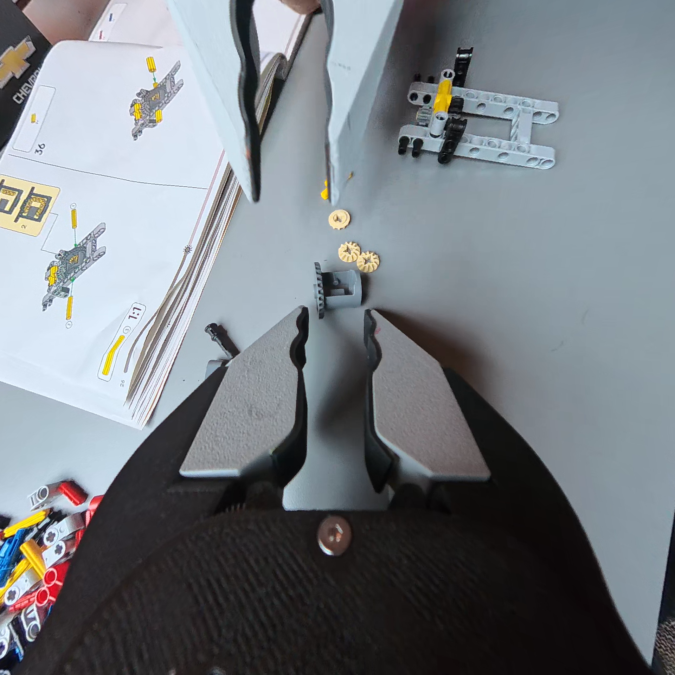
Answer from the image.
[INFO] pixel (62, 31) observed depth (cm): 26
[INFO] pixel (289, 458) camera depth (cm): 7
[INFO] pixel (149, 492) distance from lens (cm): 6
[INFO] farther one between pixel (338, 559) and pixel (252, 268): pixel (252, 268)
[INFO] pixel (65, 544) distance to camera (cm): 14
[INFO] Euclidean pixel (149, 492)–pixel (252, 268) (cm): 14
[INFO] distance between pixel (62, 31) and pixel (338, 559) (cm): 46
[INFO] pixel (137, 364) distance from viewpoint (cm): 15
